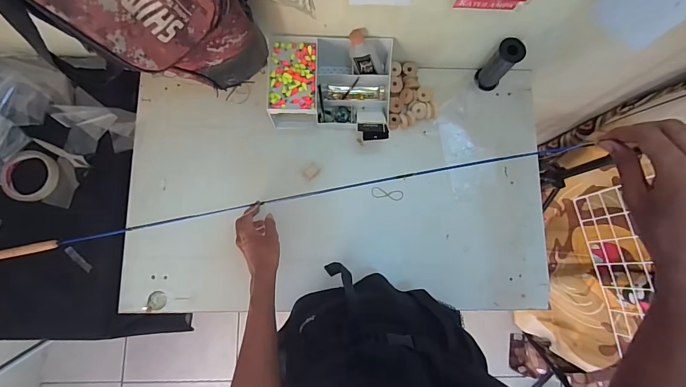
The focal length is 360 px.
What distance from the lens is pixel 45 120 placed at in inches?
27.59

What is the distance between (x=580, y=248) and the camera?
107.9 centimetres

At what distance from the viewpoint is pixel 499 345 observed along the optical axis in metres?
1.372

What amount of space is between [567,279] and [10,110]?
141.8 cm

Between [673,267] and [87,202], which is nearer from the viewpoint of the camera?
[673,267]

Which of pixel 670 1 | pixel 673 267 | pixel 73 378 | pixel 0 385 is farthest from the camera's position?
pixel 73 378

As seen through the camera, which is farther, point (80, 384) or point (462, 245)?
point (80, 384)

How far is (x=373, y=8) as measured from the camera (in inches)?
23.06

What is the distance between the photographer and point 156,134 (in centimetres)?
72.1

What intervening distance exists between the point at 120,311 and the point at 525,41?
898 mm

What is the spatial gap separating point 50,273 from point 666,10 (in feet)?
3.444

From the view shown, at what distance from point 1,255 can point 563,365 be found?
4.927 feet

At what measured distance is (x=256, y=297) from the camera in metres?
0.546

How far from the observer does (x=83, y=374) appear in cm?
126.9

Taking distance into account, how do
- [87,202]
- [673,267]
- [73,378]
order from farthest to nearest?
[73,378]
[87,202]
[673,267]

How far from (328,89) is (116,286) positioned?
553 mm

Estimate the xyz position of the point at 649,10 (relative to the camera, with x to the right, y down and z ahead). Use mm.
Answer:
(416, -248, 496)

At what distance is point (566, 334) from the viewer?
115.3 centimetres

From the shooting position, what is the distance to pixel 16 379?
1.119m

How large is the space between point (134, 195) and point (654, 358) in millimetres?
798

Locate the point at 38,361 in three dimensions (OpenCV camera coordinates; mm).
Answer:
(-988, 545, 1183)

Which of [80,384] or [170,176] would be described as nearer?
[170,176]

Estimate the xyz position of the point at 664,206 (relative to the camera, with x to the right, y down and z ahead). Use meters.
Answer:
(0.276, 0.011, 0.314)
